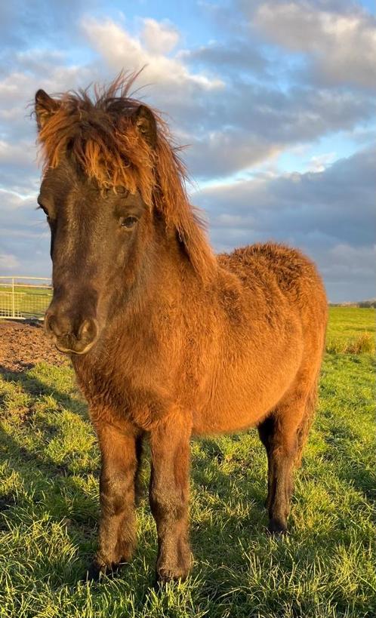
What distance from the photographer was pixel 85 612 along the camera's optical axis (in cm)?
265

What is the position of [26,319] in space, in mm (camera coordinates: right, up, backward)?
(-7838, -514, -22406)

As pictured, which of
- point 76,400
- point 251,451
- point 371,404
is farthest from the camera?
point 371,404

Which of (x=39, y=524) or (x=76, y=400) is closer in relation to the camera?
(x=39, y=524)

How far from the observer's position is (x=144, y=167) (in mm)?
2758

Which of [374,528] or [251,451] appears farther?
[251,451]

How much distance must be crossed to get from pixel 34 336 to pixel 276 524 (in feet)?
43.5

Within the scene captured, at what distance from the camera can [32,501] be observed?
422cm

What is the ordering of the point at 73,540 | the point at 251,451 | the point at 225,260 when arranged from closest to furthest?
the point at 73,540, the point at 225,260, the point at 251,451

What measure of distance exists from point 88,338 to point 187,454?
127 centimetres

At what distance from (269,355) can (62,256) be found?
2.14 m

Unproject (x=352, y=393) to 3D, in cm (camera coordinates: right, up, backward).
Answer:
(398, -205, -1116)

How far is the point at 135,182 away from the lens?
8.89 ft

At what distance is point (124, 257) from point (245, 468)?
3.90 m

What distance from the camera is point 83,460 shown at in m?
5.35

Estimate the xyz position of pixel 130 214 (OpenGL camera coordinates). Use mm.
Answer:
(-338, 560, -2732)

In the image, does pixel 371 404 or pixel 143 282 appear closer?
pixel 143 282

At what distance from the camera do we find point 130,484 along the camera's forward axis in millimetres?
3531

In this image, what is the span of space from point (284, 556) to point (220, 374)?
140 centimetres

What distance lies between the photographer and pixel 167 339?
10.1 feet

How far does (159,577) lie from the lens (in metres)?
3.13

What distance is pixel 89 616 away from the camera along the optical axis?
2.63 meters

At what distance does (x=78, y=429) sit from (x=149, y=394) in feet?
12.4
